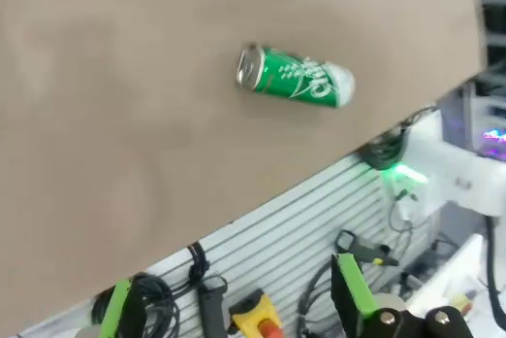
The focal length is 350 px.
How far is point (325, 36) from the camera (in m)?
0.397
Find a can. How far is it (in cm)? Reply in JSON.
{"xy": [270, 72], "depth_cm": 33.4}
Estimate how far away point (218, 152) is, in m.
0.380
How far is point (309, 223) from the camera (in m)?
0.670
